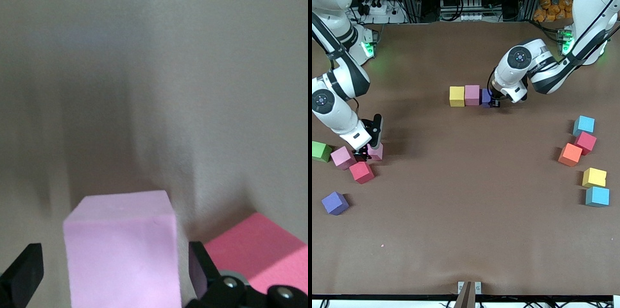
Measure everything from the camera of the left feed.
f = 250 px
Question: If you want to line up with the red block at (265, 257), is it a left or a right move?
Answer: right

